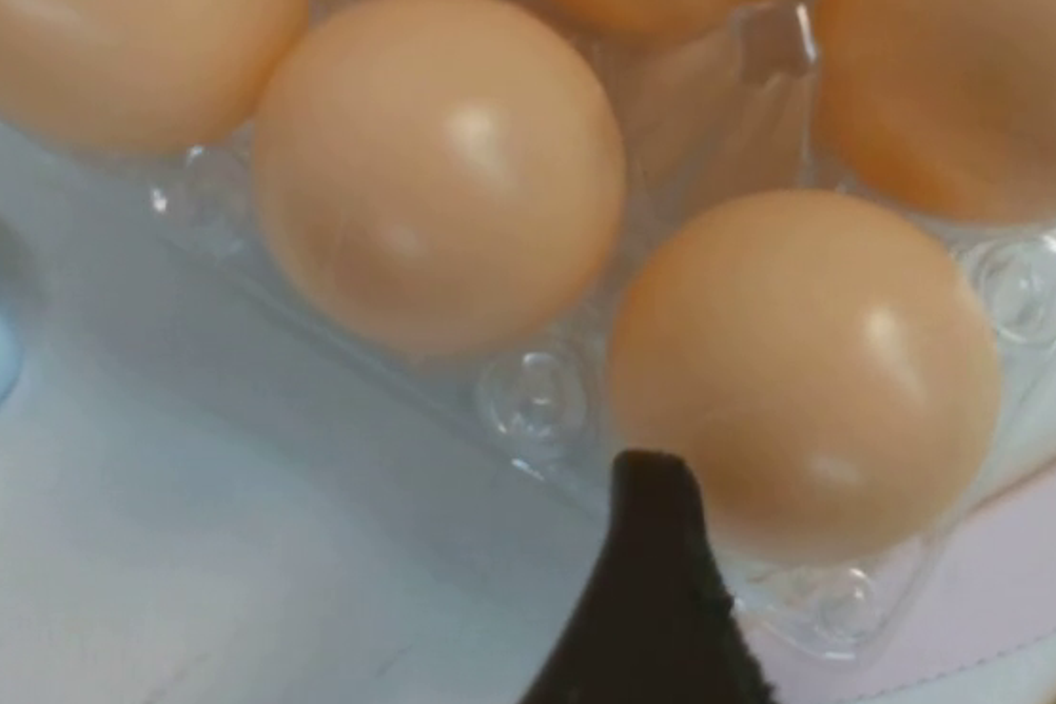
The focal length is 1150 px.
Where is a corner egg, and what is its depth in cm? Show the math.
Location: (803, 370)
Edge pixels: (674, 236), (948, 504)
Span in pixels = √((948 - 674)² + (504 - 236)²) = 383 px
True span ≈ 4.2 cm
Distance = focal length × true span / span in pixels = 1150 × 4.2 / 383 = 12.6 cm
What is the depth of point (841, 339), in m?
0.120
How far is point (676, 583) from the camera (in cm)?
8.5
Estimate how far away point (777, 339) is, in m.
0.121
